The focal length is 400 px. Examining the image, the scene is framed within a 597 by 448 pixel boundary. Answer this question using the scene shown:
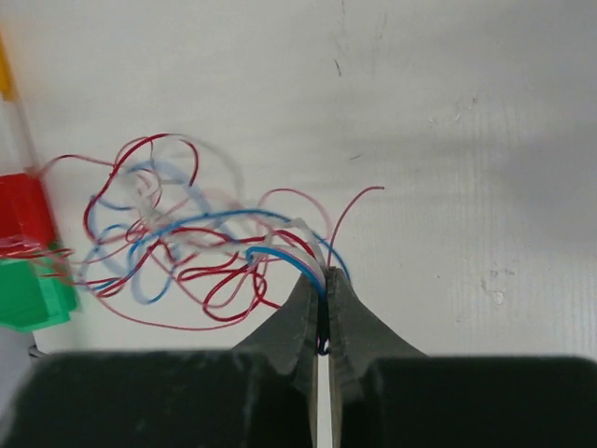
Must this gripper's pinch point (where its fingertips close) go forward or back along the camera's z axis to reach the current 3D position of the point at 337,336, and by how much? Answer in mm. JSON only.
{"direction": "back", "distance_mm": 63}

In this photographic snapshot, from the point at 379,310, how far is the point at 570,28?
0.236 m

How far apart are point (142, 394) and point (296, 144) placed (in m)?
0.327

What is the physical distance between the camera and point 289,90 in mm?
338

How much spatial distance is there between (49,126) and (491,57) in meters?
0.598

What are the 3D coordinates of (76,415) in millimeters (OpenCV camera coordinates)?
(-17, 14, 31)

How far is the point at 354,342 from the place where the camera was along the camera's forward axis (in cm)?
7.9

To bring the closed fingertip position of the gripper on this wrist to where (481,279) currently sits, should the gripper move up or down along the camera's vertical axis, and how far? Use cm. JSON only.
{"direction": "down", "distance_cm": 2.2}

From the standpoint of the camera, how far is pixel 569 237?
237 millimetres

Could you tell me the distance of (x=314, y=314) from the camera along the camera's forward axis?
99 millimetres

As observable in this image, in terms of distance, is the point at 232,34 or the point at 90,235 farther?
the point at 90,235

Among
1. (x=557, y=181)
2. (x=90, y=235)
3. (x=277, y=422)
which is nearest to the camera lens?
(x=277, y=422)

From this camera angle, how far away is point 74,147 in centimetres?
57.3

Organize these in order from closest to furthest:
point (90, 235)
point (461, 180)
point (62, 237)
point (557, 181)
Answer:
point (557, 181) → point (461, 180) → point (90, 235) → point (62, 237)

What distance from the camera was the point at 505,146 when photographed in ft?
0.813

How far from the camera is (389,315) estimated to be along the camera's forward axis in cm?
33.1

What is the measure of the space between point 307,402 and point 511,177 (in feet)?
0.824

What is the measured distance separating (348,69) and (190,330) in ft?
1.221

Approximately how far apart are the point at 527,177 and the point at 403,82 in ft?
0.348

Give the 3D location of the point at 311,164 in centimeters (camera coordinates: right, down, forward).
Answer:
(1.0, -5.1, 34.3)

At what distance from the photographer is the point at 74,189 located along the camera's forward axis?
60.3 cm

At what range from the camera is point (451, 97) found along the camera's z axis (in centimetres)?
26.1

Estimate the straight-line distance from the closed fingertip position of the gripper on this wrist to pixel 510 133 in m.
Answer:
0.175

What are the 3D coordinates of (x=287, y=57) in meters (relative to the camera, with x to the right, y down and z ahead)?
(-0.009, -0.137, 0.331)

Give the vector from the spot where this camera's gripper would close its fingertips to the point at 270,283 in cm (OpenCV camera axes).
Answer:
(-3.7, 4.2, 25.8)

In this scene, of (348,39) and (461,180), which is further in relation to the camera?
(348,39)

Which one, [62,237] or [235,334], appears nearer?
[235,334]
